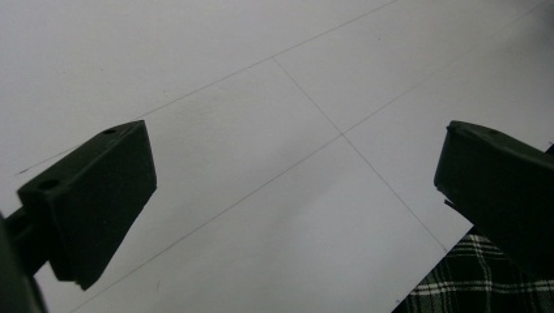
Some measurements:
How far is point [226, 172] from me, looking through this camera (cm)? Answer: Depth: 19.5 centimetres.
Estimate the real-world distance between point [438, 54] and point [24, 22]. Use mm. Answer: The distance is about 367 millimetres.
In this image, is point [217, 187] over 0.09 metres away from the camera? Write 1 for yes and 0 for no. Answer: 1
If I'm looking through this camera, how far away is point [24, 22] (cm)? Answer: It's roughly 23.1 centimetres from the lens.
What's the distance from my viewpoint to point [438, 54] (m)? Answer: The depth is 0.274 metres.
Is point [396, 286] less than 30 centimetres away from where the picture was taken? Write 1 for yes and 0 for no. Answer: 1
